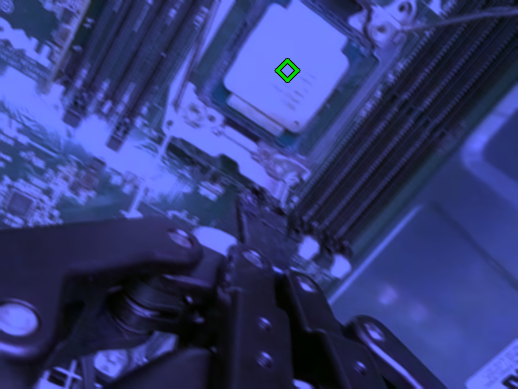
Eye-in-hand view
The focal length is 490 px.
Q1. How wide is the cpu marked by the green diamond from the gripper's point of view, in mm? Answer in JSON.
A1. {"answer_mm": 42}

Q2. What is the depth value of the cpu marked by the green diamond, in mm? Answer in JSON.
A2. {"answer_mm": 204}

